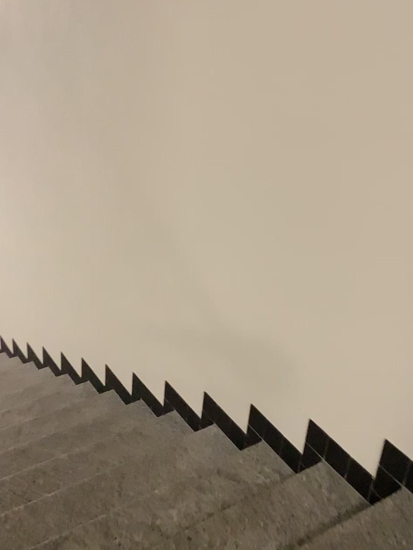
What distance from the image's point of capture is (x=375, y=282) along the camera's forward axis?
192cm

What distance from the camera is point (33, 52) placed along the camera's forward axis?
3574 mm

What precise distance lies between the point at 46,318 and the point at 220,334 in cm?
194

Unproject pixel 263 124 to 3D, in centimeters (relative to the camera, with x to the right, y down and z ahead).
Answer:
(18, -47, 217)

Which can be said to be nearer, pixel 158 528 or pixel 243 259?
pixel 158 528

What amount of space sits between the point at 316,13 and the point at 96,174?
5.41ft

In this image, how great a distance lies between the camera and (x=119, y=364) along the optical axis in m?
3.57

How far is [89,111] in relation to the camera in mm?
3189

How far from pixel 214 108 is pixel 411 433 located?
1.23 meters

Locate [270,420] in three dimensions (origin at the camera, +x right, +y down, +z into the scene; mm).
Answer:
(231, 526, 2511)

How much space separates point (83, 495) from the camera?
8.08 feet

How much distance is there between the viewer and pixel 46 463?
2.84 metres

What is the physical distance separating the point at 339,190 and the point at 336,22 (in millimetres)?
446

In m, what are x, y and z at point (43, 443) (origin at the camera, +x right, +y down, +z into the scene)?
(-0.71, 0.74, 3.08)

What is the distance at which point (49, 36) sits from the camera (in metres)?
3.36

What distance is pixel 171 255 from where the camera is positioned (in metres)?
2.86

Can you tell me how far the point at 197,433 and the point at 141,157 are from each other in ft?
3.80

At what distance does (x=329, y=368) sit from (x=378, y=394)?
0.21 metres

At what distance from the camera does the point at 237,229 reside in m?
2.43
